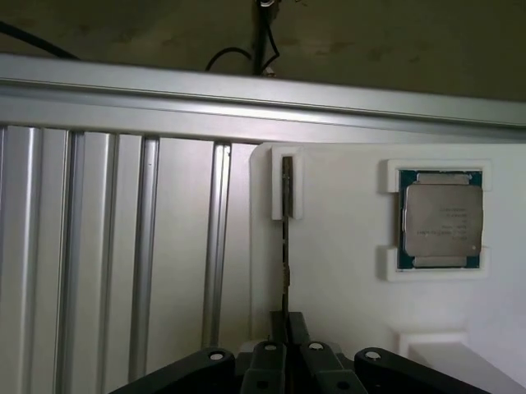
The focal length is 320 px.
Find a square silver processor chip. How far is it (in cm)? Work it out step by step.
Position in the image: (442, 213)
Edges: (403, 220), (482, 220)
Apparent span = 482 - 403 = 79 px
Real span ~ 4.2 cm
Distance from the camera = focal length * real span / apparent span = 320 * 4.2 / 79 = 17.0 cm
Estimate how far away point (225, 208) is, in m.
0.183
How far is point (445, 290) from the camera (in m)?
0.179
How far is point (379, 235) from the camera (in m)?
0.177
